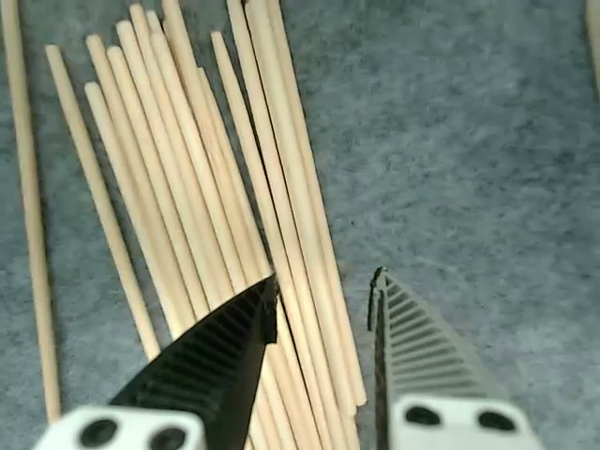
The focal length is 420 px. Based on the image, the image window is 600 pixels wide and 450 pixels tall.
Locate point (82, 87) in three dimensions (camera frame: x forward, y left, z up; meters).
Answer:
(0.160, 0.082, 0.052)

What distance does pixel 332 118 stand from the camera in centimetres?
14.9

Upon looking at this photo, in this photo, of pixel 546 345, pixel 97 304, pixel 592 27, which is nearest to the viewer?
pixel 592 27

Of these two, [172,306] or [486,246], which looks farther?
[172,306]

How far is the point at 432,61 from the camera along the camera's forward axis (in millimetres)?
141

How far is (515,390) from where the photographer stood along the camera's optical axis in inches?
6.29

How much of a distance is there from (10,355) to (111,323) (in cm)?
5.4

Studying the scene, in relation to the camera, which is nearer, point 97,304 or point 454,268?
point 454,268

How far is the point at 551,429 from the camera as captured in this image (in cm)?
16.1

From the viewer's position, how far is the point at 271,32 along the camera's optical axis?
141 millimetres

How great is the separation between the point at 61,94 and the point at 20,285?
0.08 metres

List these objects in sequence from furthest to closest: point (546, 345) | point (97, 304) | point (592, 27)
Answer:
point (97, 304) → point (546, 345) → point (592, 27)

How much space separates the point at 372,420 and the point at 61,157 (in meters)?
0.16

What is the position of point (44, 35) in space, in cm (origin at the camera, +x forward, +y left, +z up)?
(15.8, 9.5, 7.1)

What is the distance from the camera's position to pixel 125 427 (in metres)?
0.07

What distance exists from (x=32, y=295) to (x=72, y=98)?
85 mm

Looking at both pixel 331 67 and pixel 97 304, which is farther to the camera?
pixel 97 304

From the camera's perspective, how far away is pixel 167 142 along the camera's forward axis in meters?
0.16

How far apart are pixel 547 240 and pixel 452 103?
58mm

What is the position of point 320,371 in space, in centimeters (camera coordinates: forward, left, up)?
(16.9, -0.8, -5.8)

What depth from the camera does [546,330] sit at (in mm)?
154

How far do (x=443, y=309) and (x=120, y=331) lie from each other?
131 millimetres

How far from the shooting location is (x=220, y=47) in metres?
0.14
